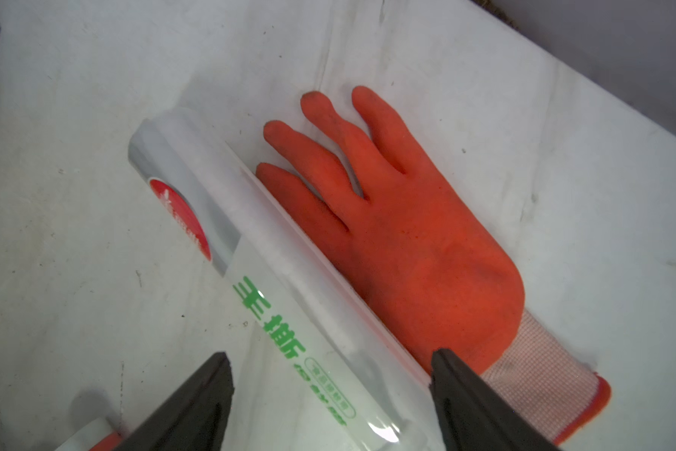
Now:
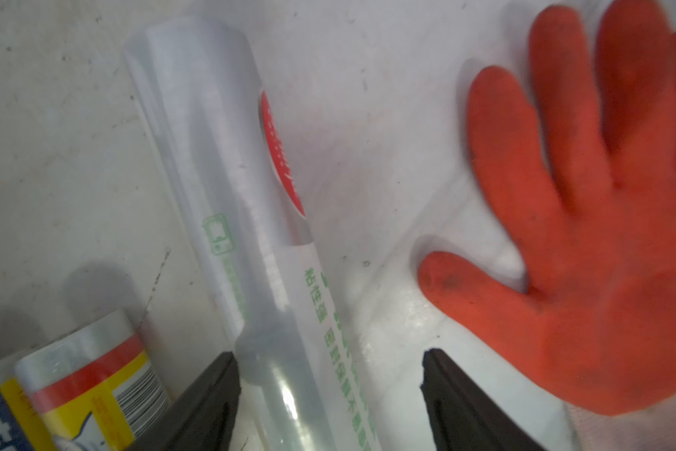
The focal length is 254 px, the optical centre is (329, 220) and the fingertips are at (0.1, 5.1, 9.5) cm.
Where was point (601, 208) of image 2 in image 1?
[363, 225]
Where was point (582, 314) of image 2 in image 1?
[390, 305]
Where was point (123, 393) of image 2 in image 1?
out of view
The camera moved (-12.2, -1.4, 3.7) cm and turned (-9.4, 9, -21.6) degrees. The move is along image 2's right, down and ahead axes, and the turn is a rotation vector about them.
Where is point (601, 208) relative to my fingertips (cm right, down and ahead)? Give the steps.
Same point in image 1: (363, 225)
Lens distortion: small
Corrected for the turn = (363, 225) rotated by (9.4, -9, 21.6) degrees = (327, 189)
Shift in x = 327 − 601 = -274 px
Pixels from centre = 327 − 329 = -2 px
Depth = (focal length × move right − pixels from centre × move ahead) ÷ shift = (254 × (-12.2) − (-2) × 3.7) ÷ (-274) = (-3098.8 − (-7.4)) ÷ (-274) = -3091.4 ÷ (-274) = 11.3 cm
Right of the camera = (x − centre x) × depth ÷ focal length = (601 − 329) × 11.3 ÷ 254 = 12.1 cm
Down from the camera = (y − centre y) × depth ÷ focal length = (208 − 220) × 11.3 ÷ 254 = -0.5 cm
From the fingertips = (right, down, depth) − fingertips = (12.1, -0.5, 11.3) − (0.1, 5.1, 9.5) = (12.0, -5.6, 1.8) cm
Between the fingers? no
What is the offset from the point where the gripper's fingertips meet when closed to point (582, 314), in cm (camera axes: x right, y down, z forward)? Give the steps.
Same point in image 1: (390, 305)
Lens distortion: small
Corrected for the turn = (390, 305) rotated by (9.4, -9, 21.6) degrees = (322, 269)
Shift in x = 322 − 582 = -260 px
Pixels from centre = 322 − 329 = -7 px
Depth = (focal length × move right − pixels from centre × move ahead) ÷ shift = (254 × (-12.2) − (-7) × 3.7) ÷ (-260) = (-3098.8 − (-25.9)) ÷ (-260) = -3072.9 ÷ (-260) = 11.8 cm
Right of the camera ≈ 11.8 cm
Down from the camera ≈ 4.1 cm
From the fingertips = (right, down, depth) − fingertips = (11.8, 4.1, 11.8) − (0.1, 5.1, 9.5) = (11.7, -1.0, 2.3) cm
Between the fingers? no
